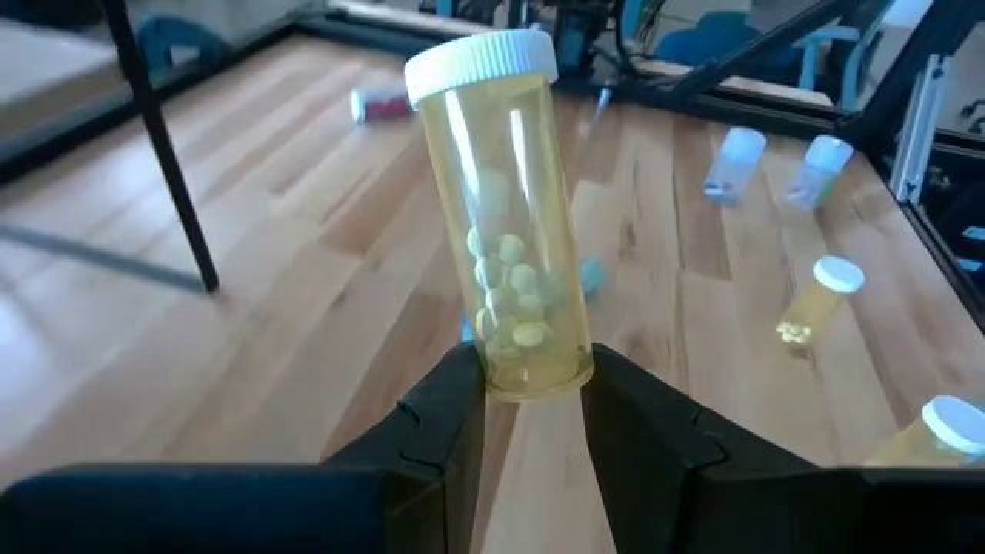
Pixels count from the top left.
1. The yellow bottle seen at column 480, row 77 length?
About 0.065 m
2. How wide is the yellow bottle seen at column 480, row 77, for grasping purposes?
About 0.024 m
